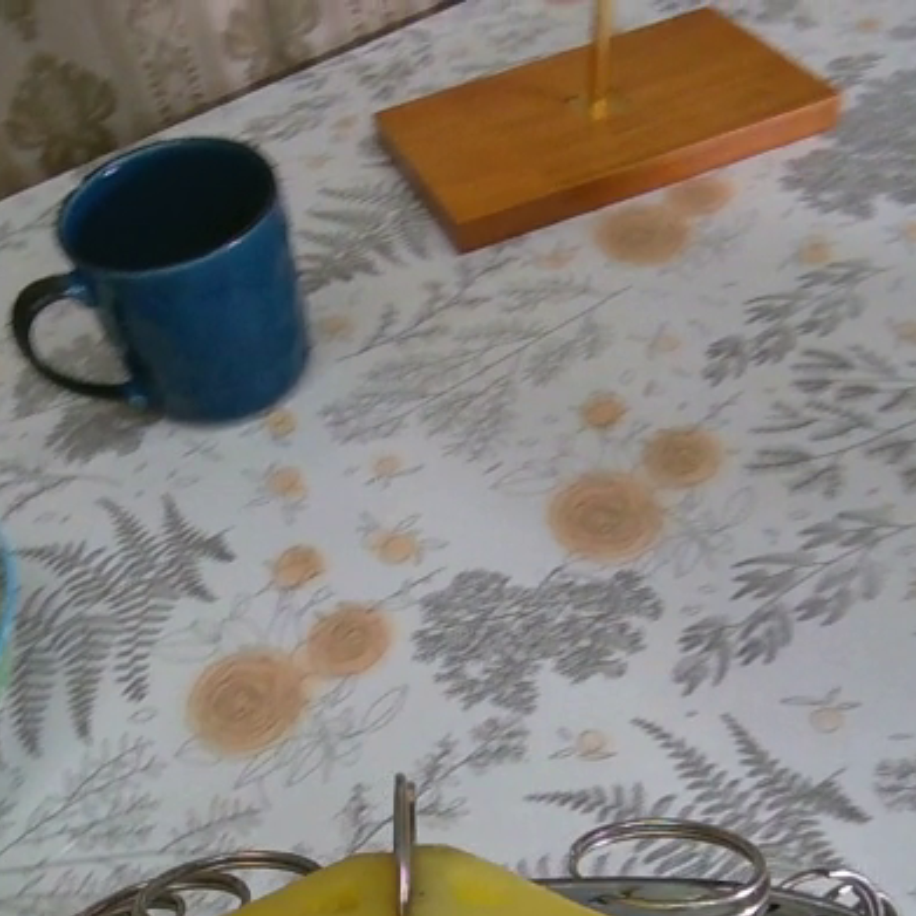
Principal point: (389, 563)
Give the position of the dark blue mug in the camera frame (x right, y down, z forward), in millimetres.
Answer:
(-69, -97, 335)
